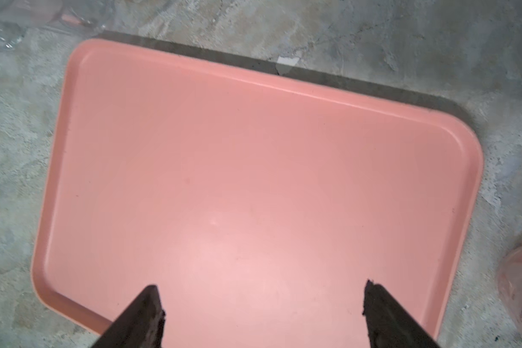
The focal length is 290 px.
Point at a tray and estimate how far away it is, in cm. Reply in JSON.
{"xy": [250, 190], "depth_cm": 25.8}
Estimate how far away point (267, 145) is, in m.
0.25
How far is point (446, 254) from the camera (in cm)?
21.6
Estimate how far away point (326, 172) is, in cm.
24.2
